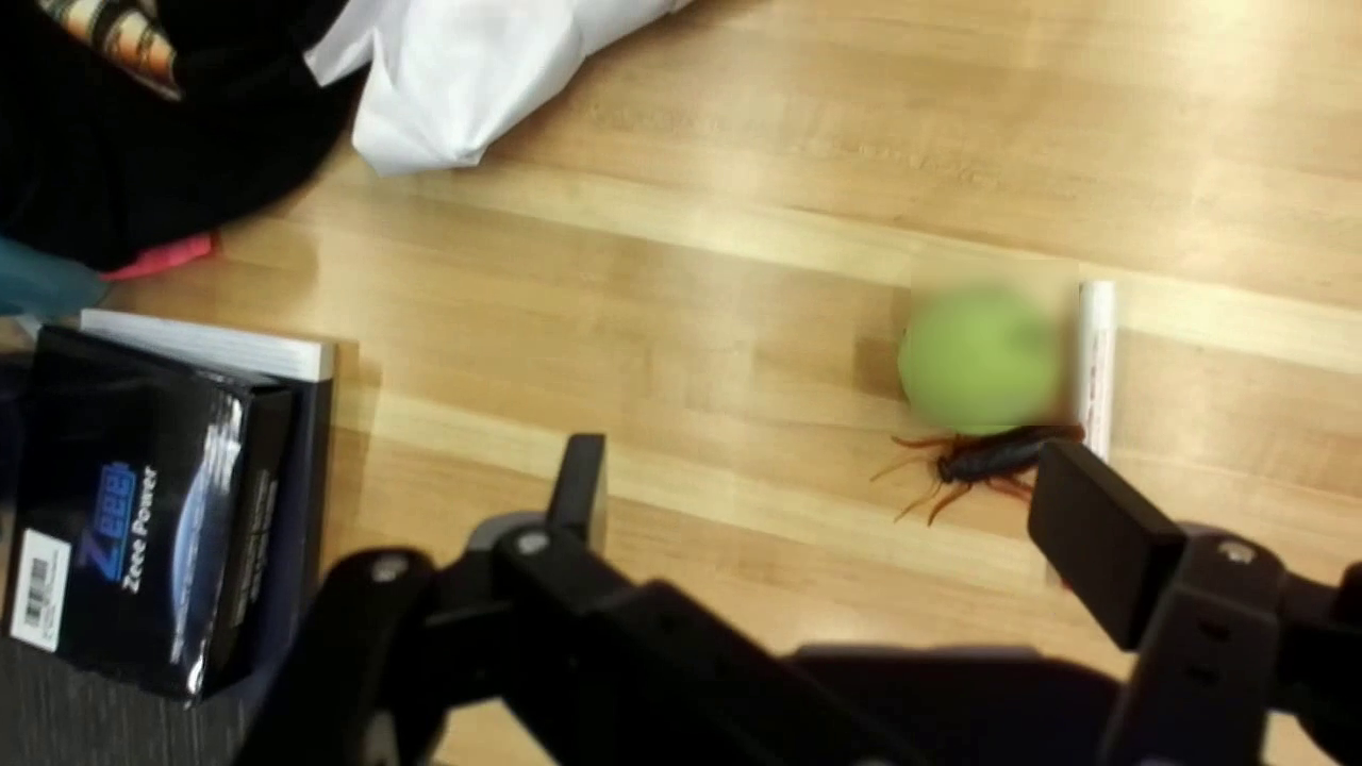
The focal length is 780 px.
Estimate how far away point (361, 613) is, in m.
0.10
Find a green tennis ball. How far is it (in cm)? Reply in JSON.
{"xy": [981, 365], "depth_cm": 30.3}
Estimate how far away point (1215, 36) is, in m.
0.34
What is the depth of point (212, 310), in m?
0.44
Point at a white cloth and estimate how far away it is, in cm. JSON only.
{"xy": [475, 60], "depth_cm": 36.4}
